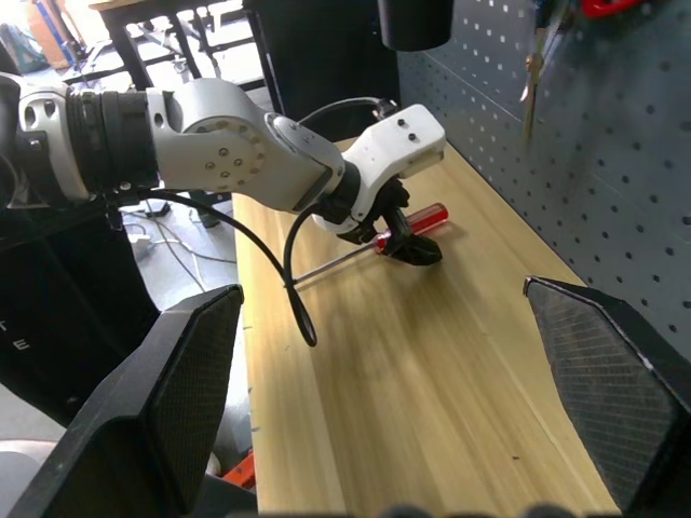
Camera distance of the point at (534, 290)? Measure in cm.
10.3 cm

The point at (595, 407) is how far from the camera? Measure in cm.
7.7 cm

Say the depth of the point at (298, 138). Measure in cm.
29.2 cm

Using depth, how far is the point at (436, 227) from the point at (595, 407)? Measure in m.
0.400 m

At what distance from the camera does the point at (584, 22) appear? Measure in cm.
27.5 cm

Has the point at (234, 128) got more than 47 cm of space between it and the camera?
no

